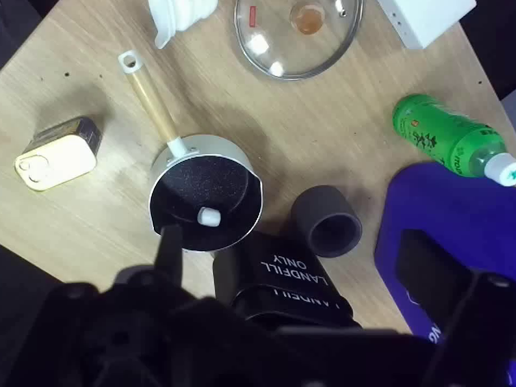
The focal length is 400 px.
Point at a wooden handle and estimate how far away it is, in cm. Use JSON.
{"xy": [152, 103], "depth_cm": 48.5}
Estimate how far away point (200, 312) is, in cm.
9.3
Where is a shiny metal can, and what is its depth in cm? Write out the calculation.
Position in the image: (59, 157)
Opposite edges: (16, 171), (101, 137)
Size in the image = √((101 − 16)² + (171 − 137)²) = 92 px
Physical size ≈ 11.8 cm
Distance from the camera = focal length × physical size / size in the image = 400 × 11.8 / 92 = 51.3 cm
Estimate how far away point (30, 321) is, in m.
1.811
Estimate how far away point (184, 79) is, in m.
0.564
